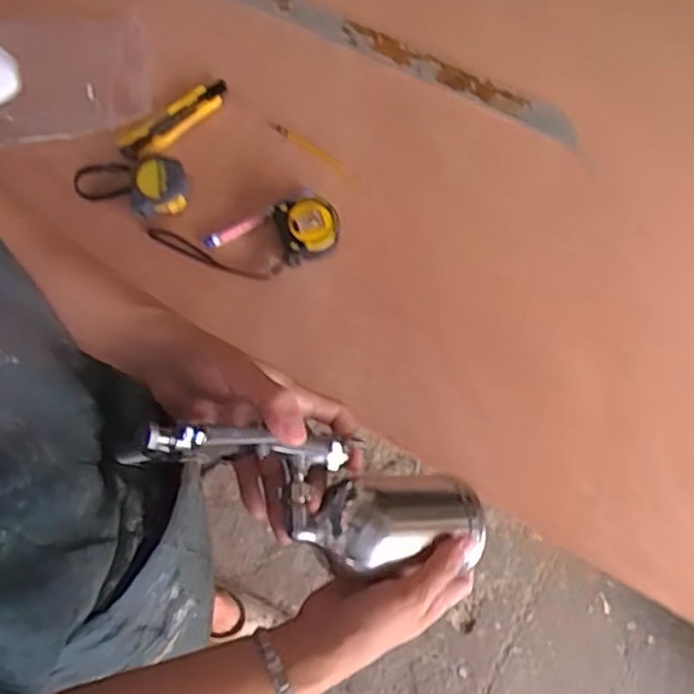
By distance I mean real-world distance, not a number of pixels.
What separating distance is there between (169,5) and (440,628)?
1176 millimetres

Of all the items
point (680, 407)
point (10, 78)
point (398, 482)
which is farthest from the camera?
point (680, 407)

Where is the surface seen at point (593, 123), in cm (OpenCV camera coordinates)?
(35.2, -31.9, 101.1)

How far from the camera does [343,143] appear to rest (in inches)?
32.69

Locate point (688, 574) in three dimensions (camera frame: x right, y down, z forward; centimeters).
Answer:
(33.9, 22.6, 70.3)

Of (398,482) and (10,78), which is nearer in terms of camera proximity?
(10,78)

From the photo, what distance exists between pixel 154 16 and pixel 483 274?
512 millimetres

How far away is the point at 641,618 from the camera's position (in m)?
1.398

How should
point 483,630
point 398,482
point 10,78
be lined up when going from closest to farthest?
point 10,78
point 398,482
point 483,630

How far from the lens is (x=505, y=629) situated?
138.4 cm

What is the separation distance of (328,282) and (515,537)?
34.10 inches

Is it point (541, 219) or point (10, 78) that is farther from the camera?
point (541, 219)

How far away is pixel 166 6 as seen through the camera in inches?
34.36

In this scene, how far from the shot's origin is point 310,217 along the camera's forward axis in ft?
2.489

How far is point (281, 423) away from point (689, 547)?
0.502 m

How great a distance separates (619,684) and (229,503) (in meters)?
0.836

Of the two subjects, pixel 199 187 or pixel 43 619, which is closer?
pixel 43 619

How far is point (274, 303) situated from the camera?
0.781 m

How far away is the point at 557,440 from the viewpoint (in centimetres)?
73.9

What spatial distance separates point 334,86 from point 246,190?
0.174 m

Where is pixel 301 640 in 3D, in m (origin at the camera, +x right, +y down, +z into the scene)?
(-0.030, 0.192, 0.463)

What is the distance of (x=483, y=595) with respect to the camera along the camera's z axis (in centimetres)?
139.6

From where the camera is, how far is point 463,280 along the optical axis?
782 millimetres
